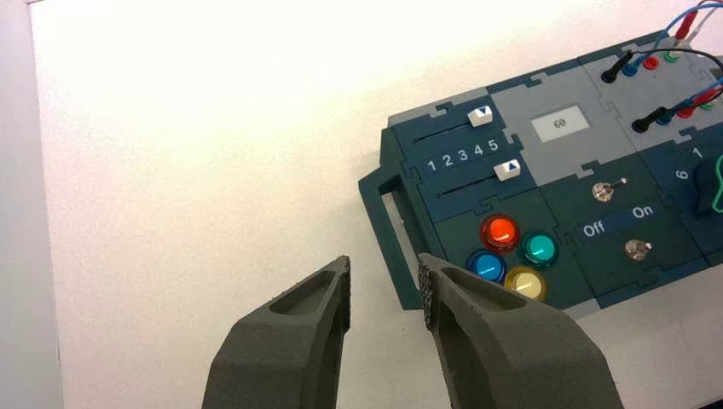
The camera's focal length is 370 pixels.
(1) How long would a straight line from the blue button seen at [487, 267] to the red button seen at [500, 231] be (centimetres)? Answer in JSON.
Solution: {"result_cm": 3.2}
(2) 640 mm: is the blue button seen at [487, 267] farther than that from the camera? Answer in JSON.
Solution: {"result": false}
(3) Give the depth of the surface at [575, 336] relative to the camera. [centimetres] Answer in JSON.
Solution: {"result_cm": 7.3}
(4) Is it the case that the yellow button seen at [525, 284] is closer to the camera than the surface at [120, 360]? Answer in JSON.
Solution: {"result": true}
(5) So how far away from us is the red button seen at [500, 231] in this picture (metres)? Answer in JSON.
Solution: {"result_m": 0.300}
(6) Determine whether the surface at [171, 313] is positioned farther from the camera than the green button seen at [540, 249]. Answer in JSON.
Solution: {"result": true}
